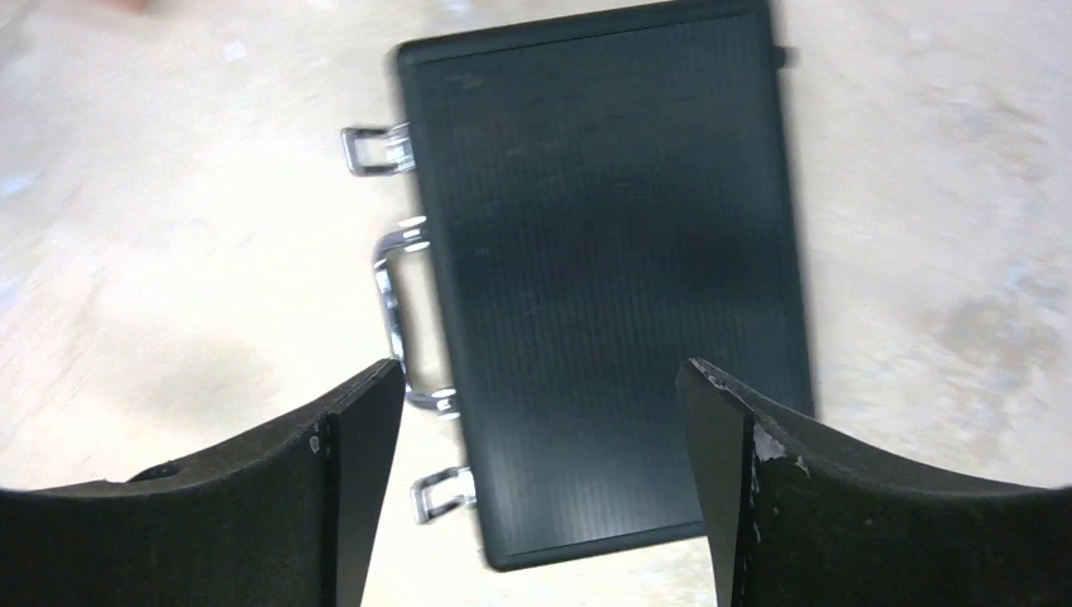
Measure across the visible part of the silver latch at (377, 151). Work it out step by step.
Real size ≈ 2.9 cm
Opposite edges: (376, 127), (379, 175)
Size in pixels = √((379 - 376)² + (175 - 127)²) = 48 px
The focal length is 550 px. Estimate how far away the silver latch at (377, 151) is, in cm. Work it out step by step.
Depth = focal length × real size / size in pixels = 550 × 2.9 / 48 = 33.2 cm
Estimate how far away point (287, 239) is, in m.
0.35
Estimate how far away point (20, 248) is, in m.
0.34
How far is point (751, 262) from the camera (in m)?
0.30
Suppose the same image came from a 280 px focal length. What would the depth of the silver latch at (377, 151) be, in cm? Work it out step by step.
Depth = focal length × real size / size in pixels = 280 × 2.9 / 48 = 16.9 cm
